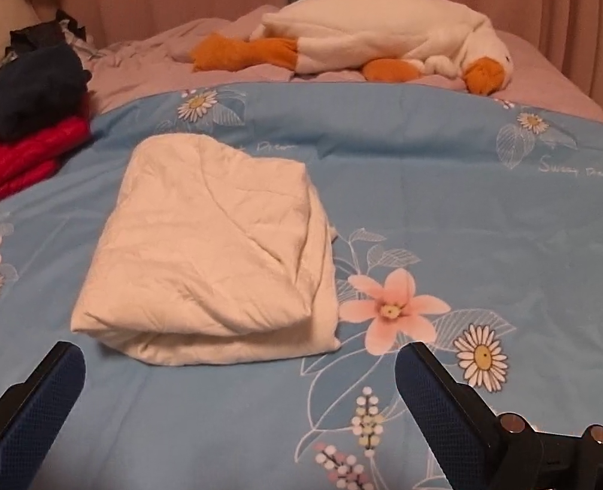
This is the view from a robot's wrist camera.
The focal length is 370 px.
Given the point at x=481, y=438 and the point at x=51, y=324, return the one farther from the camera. point at x=51, y=324
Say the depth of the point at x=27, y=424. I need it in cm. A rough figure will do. 6
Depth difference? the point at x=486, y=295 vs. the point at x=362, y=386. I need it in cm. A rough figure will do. 5
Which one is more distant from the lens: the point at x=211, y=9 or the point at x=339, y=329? point at x=211, y=9
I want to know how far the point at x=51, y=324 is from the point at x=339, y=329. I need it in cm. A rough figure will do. 25
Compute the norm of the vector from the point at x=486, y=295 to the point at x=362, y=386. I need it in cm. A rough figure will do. 14
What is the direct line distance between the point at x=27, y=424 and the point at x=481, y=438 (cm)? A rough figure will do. 10
